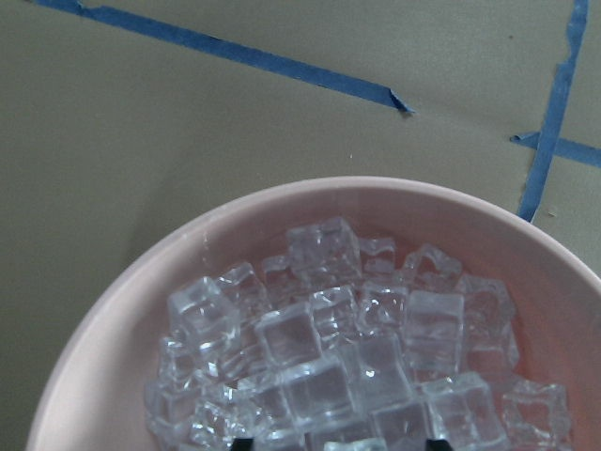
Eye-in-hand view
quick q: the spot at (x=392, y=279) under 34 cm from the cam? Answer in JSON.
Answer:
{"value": true}
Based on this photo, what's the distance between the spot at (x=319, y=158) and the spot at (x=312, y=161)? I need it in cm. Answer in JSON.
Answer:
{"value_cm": 0.4}
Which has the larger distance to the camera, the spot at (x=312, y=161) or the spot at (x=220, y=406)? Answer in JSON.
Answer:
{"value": "spot at (x=312, y=161)"}
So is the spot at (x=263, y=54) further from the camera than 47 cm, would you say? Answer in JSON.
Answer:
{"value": false}
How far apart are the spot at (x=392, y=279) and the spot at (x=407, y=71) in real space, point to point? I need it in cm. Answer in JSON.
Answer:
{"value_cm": 12.6}
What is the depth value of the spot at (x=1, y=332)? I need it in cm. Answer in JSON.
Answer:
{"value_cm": 23.2}
